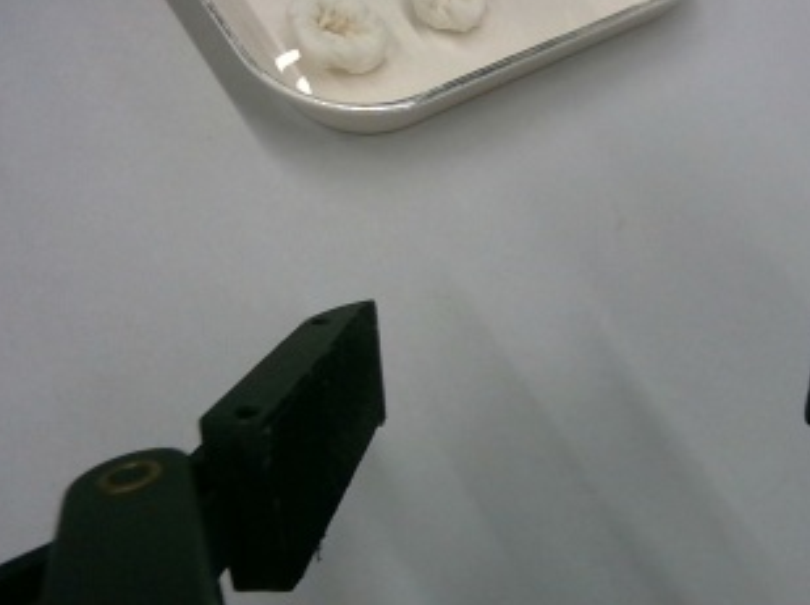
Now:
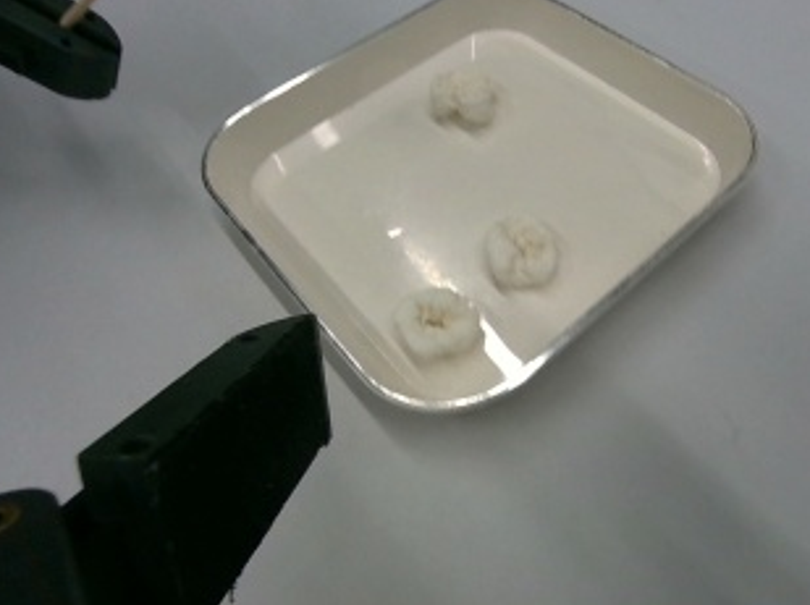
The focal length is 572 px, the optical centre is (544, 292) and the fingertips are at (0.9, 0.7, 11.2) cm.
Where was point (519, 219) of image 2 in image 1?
out of view
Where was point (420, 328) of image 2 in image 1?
[317, 29]
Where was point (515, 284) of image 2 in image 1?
[432, 23]
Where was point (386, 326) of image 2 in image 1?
[276, 23]
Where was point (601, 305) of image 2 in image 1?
[522, 56]
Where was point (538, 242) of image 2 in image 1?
out of view
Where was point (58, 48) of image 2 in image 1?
out of view
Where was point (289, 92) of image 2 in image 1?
out of view
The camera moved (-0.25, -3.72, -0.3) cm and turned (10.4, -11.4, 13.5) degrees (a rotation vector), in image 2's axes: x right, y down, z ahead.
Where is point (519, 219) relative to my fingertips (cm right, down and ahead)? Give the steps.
Same point in image 1: out of view, so can't triangulate
Depth by eye ≈ 18.1 cm
Right of the camera = (x − centre x) × depth ÷ focal length = (519 − 544) × 18.1 ÷ 572 = -0.8 cm
Down from the camera = (y − centre y) × depth ÷ focal length = (219 − 292) × 18.1 ÷ 572 = -2.3 cm
From the fingertips = (right, down, depth) − fingertips = (-0.8, -2.3, 18.1) − (0.9, 0.7, 11.2) = (-1.7, -3.0, 6.9) cm
Between the fingers? no
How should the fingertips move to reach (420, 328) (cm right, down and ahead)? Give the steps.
Same point in image 1: (317, 29)
Lens distortion: small
Without the rotation = (317, 29) rotated by (-10.4, 11.4, -13.5) degrees = (412, 197)
Parallax in y = 197 − 328 = -131 px
Pixels from centre = 197 − 292 = -95 px
Depth = (focal length × move down − pixels from centre × move ahead) ÷ parallax = (572 × (-3.72) − (-95) × (-0.3)) ÷ (-131) = (-2127.84 − 28.5) ÷ (-131) = -2156.34 ÷ (-131) = 16.5 cm
Right of the camera = (x − centre x) × depth ÷ focal length = (420 − 544) × 16.5 ÷ 572 = -3.6 cm
Down from the camera = (y − centre y) × depth ÷ focal length = (328 − 292) × 16.5 ÷ 572 = 1.0 cm
From the fingertips = (right, down, depth) − fingertips = (-3.6, 1.0, 16.5) − (0.9, 0.7, 11.2) = (-4.5, 0.3, 5.3) cm
Between the fingers? no
